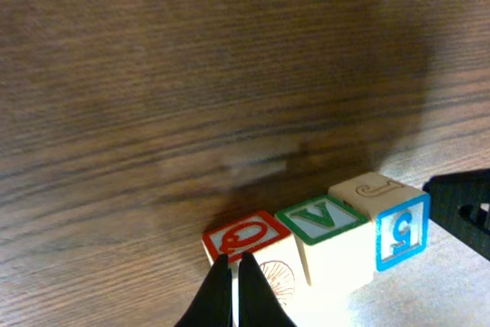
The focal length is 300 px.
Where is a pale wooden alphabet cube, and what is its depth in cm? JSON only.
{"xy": [395, 203], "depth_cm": 12.1}
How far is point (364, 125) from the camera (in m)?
0.141
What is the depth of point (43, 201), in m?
0.100
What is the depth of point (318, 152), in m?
0.135
